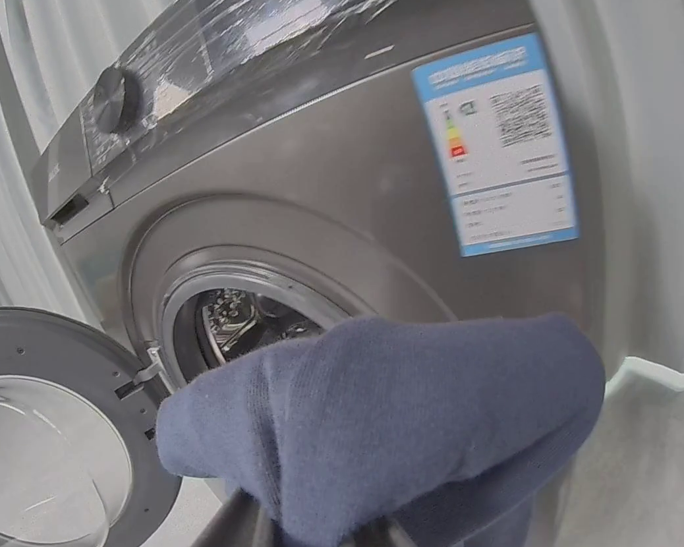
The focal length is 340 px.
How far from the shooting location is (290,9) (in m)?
0.163

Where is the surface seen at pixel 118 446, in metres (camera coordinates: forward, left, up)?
(0.379, 0.304, -0.243)

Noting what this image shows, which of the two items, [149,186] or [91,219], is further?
[91,219]

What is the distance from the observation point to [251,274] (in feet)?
0.917

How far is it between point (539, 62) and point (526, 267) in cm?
11.1

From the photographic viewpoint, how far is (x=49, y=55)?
32.44 inches

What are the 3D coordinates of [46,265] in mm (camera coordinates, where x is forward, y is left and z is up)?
(1148, 1264, 42)

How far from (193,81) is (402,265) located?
0.190 meters

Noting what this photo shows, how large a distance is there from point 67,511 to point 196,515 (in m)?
0.457

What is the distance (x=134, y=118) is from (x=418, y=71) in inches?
8.76

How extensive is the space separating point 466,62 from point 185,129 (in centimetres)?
19.5

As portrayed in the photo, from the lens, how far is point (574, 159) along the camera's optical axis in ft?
0.517

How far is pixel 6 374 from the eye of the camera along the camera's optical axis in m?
0.295

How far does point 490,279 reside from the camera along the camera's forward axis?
0.661 ft

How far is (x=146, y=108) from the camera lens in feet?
0.748

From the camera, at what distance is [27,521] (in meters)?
0.303

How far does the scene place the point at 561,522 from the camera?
0.263m

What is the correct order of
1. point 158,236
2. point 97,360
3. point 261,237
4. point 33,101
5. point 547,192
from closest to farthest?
point 547,192
point 261,237
point 158,236
point 97,360
point 33,101

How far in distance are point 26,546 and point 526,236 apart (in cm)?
73.4

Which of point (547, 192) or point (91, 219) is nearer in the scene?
point (547, 192)

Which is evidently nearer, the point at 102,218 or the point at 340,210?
the point at 340,210

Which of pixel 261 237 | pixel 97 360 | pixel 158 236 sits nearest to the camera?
pixel 261 237

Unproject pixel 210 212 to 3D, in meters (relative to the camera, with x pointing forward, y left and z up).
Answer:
(0.268, 0.108, 0.051)
